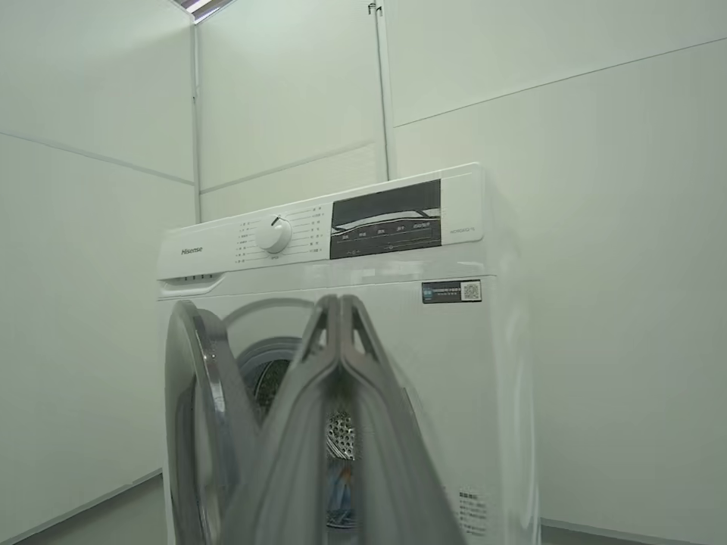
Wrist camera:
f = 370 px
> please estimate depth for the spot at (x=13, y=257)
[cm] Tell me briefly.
The spot at (x=13, y=257) is at a depth of 102.8 cm.
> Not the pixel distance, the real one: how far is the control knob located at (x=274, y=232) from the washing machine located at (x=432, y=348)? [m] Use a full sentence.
The Euclidean distance from the control knob located at (x=274, y=232) to the washing machine located at (x=432, y=348) measures 0.279 m.
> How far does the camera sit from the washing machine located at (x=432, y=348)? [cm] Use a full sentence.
Looking through the camera, the washing machine located at (x=432, y=348) is about 42.4 cm away.
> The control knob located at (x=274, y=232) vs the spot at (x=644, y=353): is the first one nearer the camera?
Yes.
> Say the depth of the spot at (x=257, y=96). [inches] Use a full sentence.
Looking through the camera, the spot at (x=257, y=96) is about 59.3 in away.
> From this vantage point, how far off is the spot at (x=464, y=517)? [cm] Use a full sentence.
The spot at (x=464, y=517) lies at roughly 40.4 cm from the camera.
